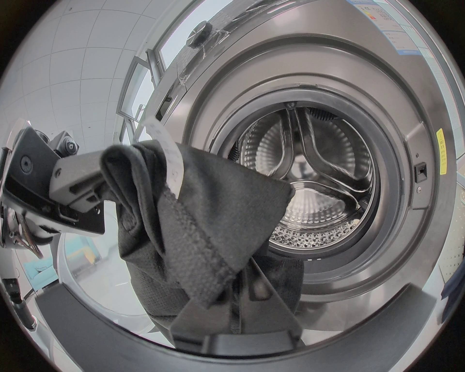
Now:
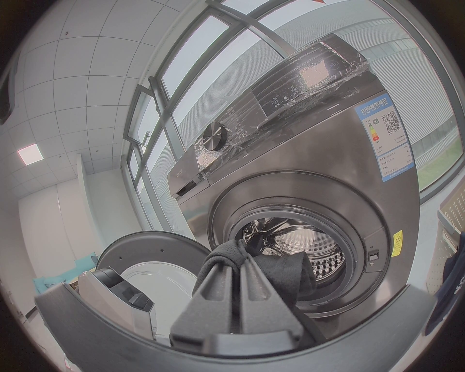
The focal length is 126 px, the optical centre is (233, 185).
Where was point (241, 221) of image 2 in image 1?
[224, 128]
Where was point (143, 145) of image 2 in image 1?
[136, 120]
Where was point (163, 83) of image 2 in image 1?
[161, 55]
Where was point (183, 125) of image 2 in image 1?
hidden
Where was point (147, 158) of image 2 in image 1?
[139, 134]
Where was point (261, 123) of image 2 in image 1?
[250, 5]
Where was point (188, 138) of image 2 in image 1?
hidden
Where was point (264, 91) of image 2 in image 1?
out of view
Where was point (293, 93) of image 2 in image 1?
out of view
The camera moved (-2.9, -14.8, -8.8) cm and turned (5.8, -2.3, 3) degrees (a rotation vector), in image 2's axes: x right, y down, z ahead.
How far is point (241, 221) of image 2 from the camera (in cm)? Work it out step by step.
Match in image 1: (224, 128)
Lens distortion: small
Corrected for the turn = (224, 128) rotated by (-5.8, 2.3, -3) degrees = (227, 143)
Disparity in y = 143 - 221 = -78 px
Pixels from centre = 143 - 185 = -42 px
Depth = (focal length * move down - pixels from centre * move ahead) / disparity = (126 * (-14.8) - (-42) * (-8.8)) / (-78) = (-1864.8 - 369.6) / (-78) = -2234.4 / (-78) = 28.6 cm
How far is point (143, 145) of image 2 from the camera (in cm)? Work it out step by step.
Match in image 1: (136, 120)
Lens distortion: too large to triangulate
Depth by eye: about 218.6 cm
